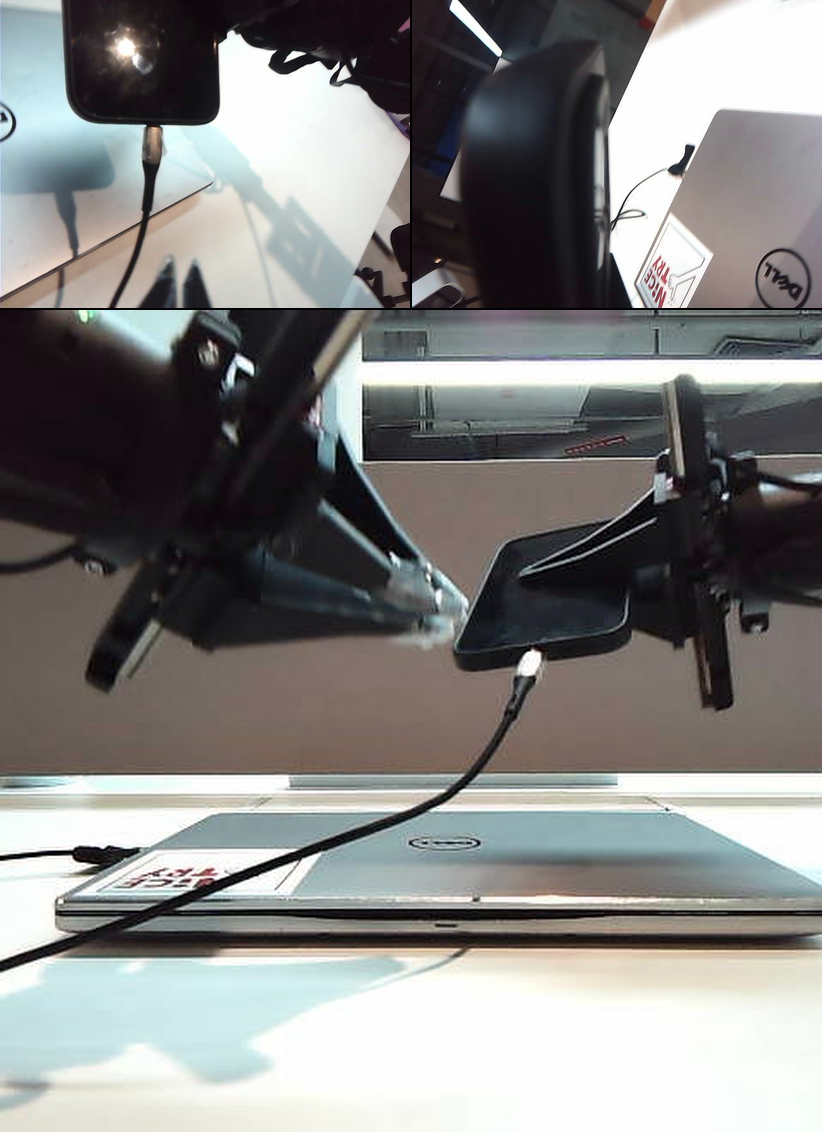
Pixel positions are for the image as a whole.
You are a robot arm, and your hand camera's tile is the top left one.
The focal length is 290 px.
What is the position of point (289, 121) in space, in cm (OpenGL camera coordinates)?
(14.2, 6.0, -52.2)

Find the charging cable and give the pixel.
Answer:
[152,146]

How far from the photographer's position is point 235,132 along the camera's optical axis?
15.93 inches

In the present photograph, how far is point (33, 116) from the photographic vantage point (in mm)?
223

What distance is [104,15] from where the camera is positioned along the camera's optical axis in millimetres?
132

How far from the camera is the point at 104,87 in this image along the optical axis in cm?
13.3

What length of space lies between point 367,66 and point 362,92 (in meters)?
0.80

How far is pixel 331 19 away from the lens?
7.52 inches

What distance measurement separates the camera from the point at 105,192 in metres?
0.23

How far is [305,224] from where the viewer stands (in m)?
0.39

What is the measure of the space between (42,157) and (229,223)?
0.19 m

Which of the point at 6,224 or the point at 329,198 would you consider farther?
the point at 329,198

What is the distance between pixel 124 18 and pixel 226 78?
34.4cm

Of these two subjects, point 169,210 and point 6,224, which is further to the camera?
point 169,210

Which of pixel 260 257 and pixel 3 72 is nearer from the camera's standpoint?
pixel 3 72

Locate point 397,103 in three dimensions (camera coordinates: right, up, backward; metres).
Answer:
(0.134, 0.037, -0.210)

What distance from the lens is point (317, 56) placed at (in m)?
0.21

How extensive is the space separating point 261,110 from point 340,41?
0.911 ft
